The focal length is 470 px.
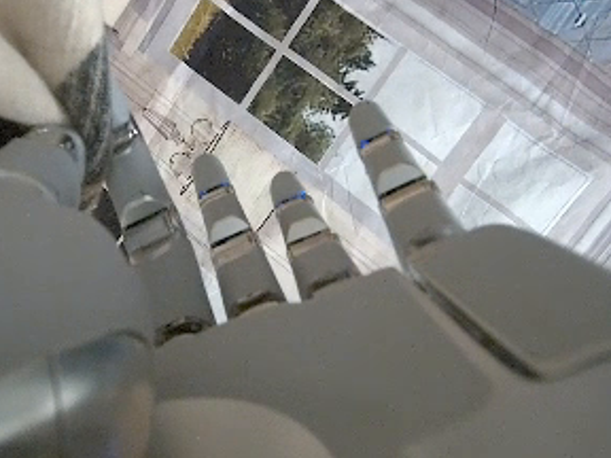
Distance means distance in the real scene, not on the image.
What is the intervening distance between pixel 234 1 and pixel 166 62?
116 mm

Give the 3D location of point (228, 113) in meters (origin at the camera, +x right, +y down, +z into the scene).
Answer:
(-0.103, -0.140, 0.602)

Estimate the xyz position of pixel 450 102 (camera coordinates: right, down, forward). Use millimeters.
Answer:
(169, -143, 614)

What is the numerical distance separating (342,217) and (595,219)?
28.4cm

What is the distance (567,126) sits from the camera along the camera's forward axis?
62.3cm

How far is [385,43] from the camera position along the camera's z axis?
606 millimetres

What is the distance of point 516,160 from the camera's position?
2.046 feet

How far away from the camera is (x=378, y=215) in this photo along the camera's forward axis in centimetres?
62.0

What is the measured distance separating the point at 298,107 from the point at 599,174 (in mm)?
353

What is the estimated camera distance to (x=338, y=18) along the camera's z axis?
60.3 cm

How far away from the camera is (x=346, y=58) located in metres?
0.605

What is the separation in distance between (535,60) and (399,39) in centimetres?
15.5

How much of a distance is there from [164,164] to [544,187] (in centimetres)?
46.2

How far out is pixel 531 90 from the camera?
61.8 cm

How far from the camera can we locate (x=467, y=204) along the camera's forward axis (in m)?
0.624

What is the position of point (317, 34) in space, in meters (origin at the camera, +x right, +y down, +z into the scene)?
(0.011, -0.228, 0.602)

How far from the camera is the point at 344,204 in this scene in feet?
2.021

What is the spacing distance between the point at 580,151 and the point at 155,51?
528 mm
